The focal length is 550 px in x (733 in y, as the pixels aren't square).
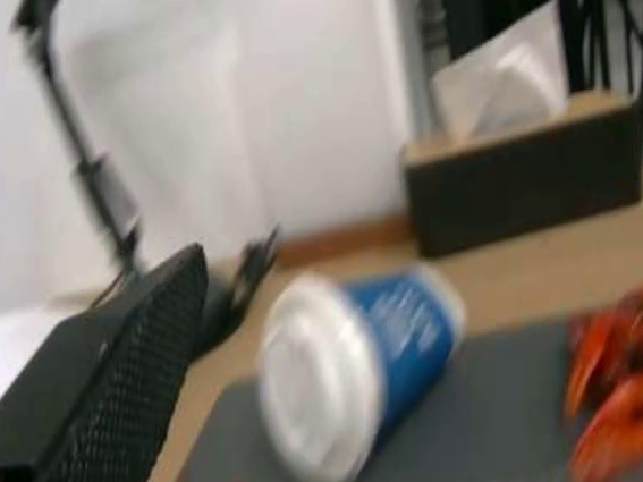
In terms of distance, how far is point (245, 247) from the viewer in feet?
2.125

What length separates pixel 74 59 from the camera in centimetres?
66.9

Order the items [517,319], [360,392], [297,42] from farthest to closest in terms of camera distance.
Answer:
[297,42]
[517,319]
[360,392]

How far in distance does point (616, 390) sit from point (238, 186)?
477 mm

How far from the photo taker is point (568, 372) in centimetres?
34.3

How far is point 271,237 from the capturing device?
2.073 feet

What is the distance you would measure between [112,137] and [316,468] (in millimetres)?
479

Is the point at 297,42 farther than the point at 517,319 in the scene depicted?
Yes

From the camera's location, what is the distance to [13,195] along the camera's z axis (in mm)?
724

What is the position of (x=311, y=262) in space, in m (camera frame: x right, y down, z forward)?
(-0.010, 0.017, 0.624)

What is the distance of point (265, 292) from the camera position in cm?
59.5

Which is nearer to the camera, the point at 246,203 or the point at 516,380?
the point at 516,380

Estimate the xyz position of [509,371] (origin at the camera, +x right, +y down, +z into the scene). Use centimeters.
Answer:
(12.7, 6.6, 36.2)

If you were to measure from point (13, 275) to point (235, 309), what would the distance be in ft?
1.232

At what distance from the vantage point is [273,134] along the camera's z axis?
23.82 inches

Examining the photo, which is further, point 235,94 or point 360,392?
point 235,94

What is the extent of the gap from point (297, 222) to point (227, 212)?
103 mm

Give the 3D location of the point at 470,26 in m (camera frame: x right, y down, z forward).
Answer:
(0.200, -0.216, 0.712)

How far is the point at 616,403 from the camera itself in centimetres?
27.5

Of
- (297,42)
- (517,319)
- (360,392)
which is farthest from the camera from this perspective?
(297,42)

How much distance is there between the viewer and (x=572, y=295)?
0.415 meters

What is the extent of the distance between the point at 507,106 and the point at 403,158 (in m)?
0.108

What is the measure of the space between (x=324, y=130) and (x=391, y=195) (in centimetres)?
9.0
